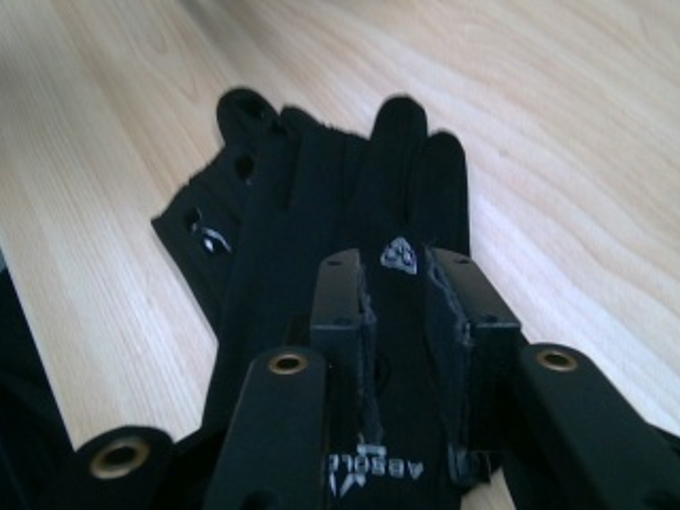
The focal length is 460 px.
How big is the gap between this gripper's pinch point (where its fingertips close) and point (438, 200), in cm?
10.1

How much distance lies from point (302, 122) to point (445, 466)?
6.64 inches

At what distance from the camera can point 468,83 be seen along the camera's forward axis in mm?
248

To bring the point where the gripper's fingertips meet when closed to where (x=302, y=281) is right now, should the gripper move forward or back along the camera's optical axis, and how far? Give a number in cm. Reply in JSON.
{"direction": "forward", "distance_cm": 8.2}

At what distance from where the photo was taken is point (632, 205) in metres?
0.208

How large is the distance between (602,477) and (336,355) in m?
0.039

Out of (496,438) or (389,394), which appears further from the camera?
(389,394)

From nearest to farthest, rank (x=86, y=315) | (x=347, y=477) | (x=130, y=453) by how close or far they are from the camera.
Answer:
1. (x=130, y=453)
2. (x=347, y=477)
3. (x=86, y=315)

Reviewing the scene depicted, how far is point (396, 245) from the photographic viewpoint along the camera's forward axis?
19.2 cm

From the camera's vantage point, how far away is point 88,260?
0.229m

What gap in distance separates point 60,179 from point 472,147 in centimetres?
21.9

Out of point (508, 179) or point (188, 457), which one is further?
point (508, 179)

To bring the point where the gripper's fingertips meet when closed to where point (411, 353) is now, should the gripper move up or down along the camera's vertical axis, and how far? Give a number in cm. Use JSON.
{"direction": "down", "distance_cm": 3.1}

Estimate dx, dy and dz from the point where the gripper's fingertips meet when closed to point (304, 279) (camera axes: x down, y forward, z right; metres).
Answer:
(0.004, 0.082, -0.027)

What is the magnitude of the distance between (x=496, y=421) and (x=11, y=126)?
12.23 inches

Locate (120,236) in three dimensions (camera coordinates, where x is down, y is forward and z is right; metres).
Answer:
(-0.009, 0.232, -0.109)

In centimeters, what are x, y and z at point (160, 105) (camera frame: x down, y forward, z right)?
(-8.6, 26.6, -10.2)

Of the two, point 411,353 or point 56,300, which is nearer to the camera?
point 411,353

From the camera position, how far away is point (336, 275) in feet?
0.311

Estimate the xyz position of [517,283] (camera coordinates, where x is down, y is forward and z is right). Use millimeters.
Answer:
(12, 198, 77)

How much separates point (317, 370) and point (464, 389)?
25 millimetres

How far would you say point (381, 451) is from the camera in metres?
0.160

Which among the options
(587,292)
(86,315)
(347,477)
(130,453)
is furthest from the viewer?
(86,315)

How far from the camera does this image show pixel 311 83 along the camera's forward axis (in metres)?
0.260

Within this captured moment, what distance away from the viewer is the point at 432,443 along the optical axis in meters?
0.160

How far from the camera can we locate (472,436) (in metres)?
0.076

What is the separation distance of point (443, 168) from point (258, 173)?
8.6 centimetres
